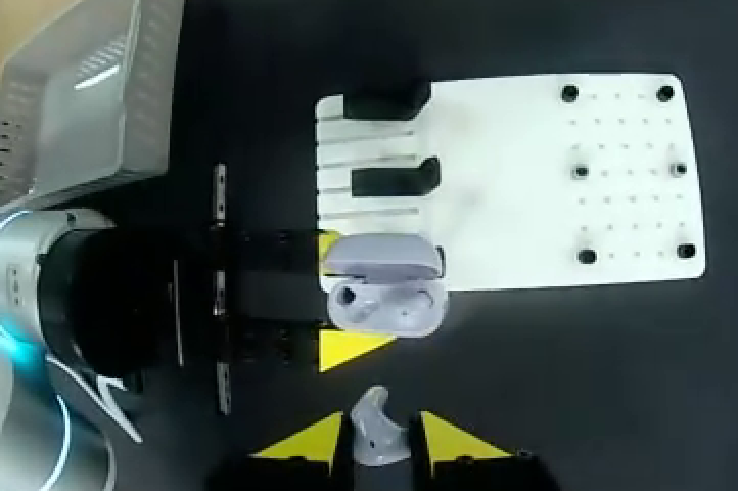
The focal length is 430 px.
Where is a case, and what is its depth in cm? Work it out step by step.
Pixel: (381, 295)
Opposite edges: (330, 285), (444, 285)
Apparent size = 444 - 330 = 114 px
Physical size: about 4.9 cm
Distance = focal length * physical size / apparent size = 430 * 4.9 / 114 = 18.5 cm
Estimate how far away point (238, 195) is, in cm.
35.5
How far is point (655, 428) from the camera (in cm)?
27.7
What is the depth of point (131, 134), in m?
0.318
